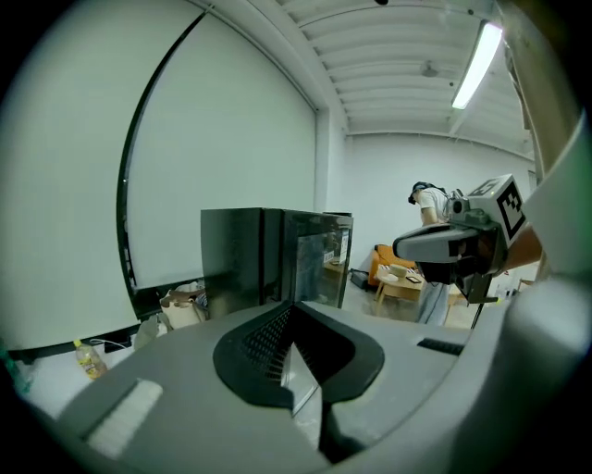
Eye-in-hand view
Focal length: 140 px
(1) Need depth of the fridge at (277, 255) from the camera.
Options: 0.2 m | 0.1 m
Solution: 0.2 m
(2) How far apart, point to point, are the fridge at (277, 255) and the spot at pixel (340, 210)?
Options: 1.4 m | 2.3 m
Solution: 2.3 m
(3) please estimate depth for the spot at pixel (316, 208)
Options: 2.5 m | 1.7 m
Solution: 1.7 m
